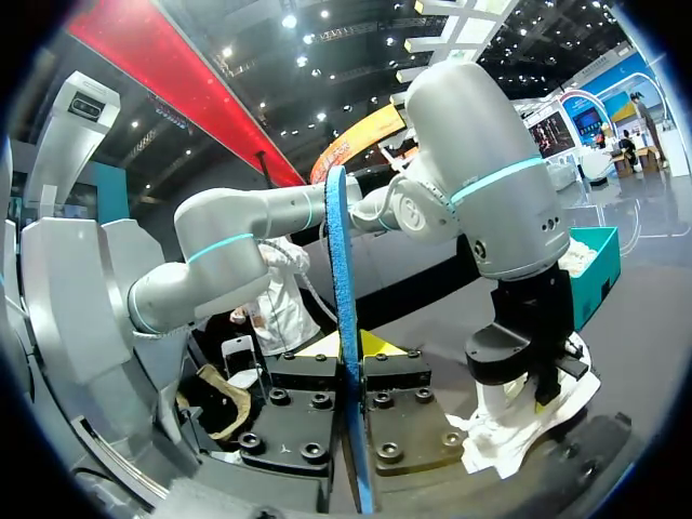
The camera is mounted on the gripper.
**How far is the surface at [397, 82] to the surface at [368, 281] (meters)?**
From the surface at [397, 82] to the surface at [368, 281] it is 5.96 m.

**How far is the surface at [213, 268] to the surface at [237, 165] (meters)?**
From the surface at [213, 268] to the surface at [237, 165] it is 6.59 m.

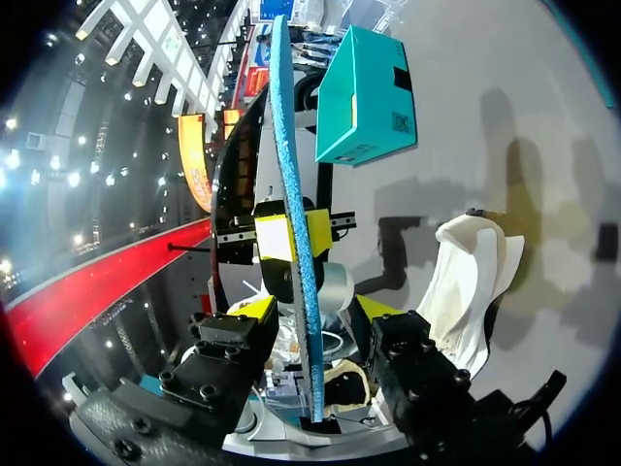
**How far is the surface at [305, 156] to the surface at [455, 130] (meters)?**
From the surface at [305, 156] to the surface at [455, 130] it is 2.49 m.

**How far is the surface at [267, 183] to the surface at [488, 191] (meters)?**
From the surface at [267, 183] to the surface at [488, 191] it is 2.51 m.

